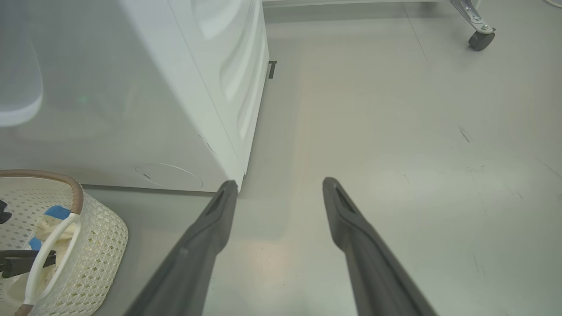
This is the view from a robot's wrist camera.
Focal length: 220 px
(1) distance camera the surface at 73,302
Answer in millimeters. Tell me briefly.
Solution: Around 279 mm.
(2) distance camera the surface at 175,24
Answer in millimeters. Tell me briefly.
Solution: Around 192 mm.
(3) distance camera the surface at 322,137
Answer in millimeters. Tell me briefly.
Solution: Around 483 mm.
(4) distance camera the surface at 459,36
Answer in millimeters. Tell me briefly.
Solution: Around 629 mm.
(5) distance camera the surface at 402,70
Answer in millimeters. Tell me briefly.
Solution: Around 574 mm.
